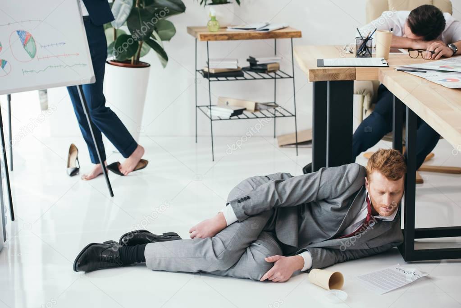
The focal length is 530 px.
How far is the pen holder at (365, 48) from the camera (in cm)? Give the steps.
Endpoints: (363, 36), (363, 57)
Physical span ≈ 8.7 cm
Apparent span = 57 − 36 = 21 px
Depth = focal length × physical span ÷ apparent span = 530 × 8.7 ÷ 21 = 219.6 cm
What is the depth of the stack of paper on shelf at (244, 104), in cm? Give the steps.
Endpoints: (217, 100), (276, 107)
Physical span ≈ 37.9 cm
Apparent span = √((276 − 217)² + (107 − 100)²) = 59 px
Depth = focal length × physical span ÷ apparent span = 530 × 37.9 ÷ 59 = 340.5 cm
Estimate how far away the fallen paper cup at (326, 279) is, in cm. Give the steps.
Endpoints: (308, 277), (344, 282)
Physical span ≈ 12.2 cm
Apparent span = √((344 − 308)² + (282 − 277)²) = 36 px
Depth = focal length × physical span ÷ apparent span = 530 × 12.2 ÷ 36 = 179.6 cm
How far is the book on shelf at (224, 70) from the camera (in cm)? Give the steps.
Endpoints: (203, 69), (240, 69)
Physical span ≈ 23.6 cm
Apparent span = 240 − 203 = 37 px
Depth = focal length × physical span ÷ apparent span = 530 × 23.6 ÷ 37 = 338.1 cm
